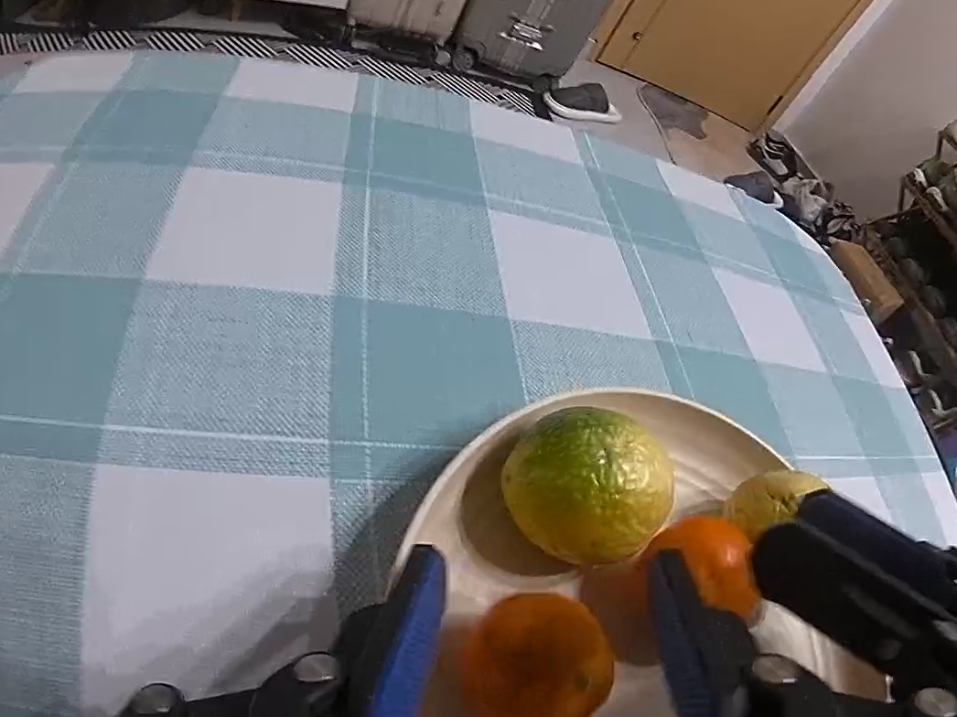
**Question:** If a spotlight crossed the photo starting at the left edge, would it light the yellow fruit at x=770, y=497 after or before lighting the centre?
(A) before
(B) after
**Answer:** B

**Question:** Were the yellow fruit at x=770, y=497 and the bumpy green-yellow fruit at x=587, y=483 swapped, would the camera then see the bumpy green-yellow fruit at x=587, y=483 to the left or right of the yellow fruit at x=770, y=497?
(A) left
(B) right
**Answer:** B

